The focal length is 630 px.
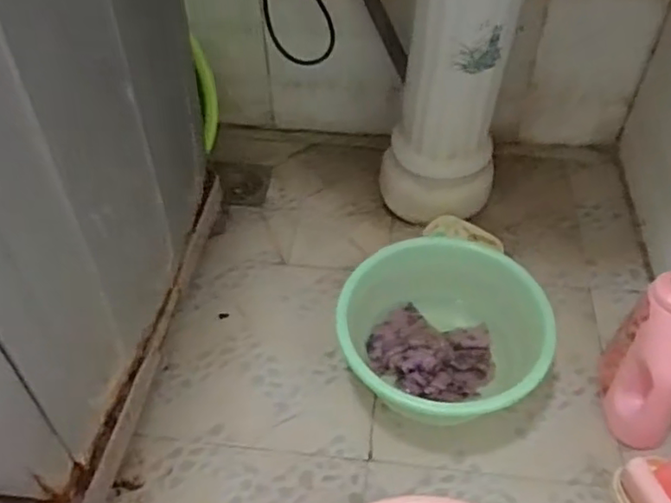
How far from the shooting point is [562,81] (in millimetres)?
1085

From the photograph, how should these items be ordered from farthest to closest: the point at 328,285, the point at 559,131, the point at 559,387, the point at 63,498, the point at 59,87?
the point at 559,131 > the point at 328,285 > the point at 559,387 > the point at 63,498 > the point at 59,87

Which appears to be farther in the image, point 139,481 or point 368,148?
point 368,148

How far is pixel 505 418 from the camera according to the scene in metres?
0.800

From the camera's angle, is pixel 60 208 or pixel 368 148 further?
pixel 368 148

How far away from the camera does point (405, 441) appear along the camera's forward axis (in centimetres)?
78.4

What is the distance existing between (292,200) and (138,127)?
1.439 feet

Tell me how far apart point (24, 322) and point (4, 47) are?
0.692 ft

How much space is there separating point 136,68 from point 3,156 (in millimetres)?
236

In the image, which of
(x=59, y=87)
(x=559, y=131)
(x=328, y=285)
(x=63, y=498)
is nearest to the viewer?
(x=59, y=87)

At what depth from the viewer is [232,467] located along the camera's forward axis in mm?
761

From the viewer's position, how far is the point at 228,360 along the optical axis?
860 mm

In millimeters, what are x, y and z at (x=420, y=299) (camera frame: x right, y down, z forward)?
(121, 68, 893)

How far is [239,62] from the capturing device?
108.6 centimetres

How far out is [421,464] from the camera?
76.6 centimetres

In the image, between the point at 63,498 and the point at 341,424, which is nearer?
the point at 63,498

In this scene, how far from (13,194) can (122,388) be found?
0.326 metres

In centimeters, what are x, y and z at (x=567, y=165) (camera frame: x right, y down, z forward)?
(43.7, -16.2, 117.6)

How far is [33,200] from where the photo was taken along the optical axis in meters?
0.493

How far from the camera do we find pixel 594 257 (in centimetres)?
98.6

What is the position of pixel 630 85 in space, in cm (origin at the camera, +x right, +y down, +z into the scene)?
(51.1, -28.7, 108.2)

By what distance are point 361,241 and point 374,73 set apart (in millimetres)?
314

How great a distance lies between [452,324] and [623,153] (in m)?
0.505
